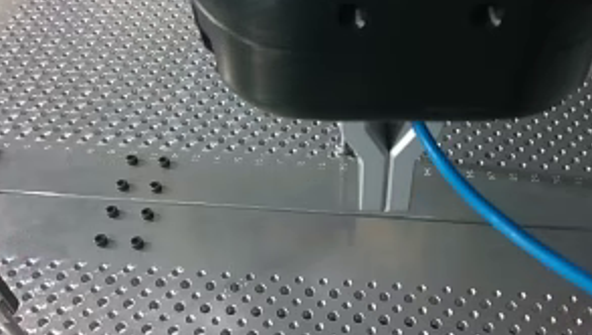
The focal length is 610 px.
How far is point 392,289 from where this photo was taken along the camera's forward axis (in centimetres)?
49.0

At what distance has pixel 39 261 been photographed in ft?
1.708

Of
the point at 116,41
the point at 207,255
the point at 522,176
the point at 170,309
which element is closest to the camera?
the point at 170,309

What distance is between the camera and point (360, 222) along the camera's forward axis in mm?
533

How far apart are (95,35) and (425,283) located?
46.6 centimetres

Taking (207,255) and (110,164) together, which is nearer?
(207,255)

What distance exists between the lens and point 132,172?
1.901ft

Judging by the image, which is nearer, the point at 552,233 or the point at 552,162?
the point at 552,233

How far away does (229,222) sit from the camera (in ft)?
1.767

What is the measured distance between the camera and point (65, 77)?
26.29 inches

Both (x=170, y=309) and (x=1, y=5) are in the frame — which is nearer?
(x=170, y=309)

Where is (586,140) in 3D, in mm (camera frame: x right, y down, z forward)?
(286, -27, 589)

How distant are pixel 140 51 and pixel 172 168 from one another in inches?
7.12

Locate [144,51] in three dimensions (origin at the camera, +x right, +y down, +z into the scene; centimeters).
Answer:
(-16.7, -12.8, 69.3)

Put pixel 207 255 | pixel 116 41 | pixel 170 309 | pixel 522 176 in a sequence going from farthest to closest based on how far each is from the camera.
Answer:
pixel 116 41 > pixel 522 176 > pixel 207 255 > pixel 170 309

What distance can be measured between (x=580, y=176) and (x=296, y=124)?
27.8 centimetres

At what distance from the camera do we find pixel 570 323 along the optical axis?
1.521 feet

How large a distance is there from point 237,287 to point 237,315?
0.027 metres

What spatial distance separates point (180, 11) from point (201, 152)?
230mm

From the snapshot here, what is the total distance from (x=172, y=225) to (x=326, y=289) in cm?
14.7

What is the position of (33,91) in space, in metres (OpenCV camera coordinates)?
(-0.269, -0.078, 0.655)

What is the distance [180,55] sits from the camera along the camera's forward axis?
687mm

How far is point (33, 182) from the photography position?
57.4 centimetres
